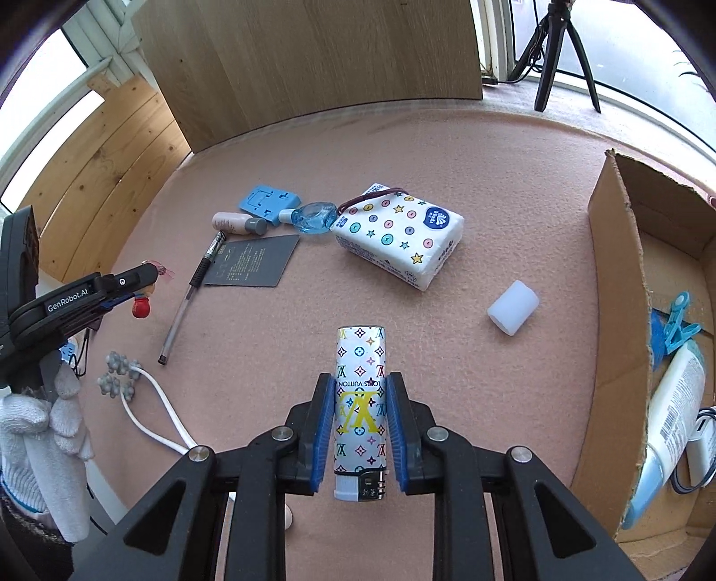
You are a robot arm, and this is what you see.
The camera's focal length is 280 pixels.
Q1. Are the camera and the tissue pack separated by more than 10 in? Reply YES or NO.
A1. NO.

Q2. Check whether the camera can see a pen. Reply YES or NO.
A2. YES.

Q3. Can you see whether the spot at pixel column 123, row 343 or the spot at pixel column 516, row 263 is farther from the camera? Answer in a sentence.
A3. Comparing how far the spot at pixel column 123, row 343 and the spot at pixel column 516, row 263 are from the camera, the farther is the spot at pixel column 123, row 343.

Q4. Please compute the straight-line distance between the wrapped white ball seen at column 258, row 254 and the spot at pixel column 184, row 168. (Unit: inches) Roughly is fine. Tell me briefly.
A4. This photo doesn't show any wrapped white ball.

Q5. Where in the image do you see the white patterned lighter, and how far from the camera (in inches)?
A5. column 360, row 402, 4 in

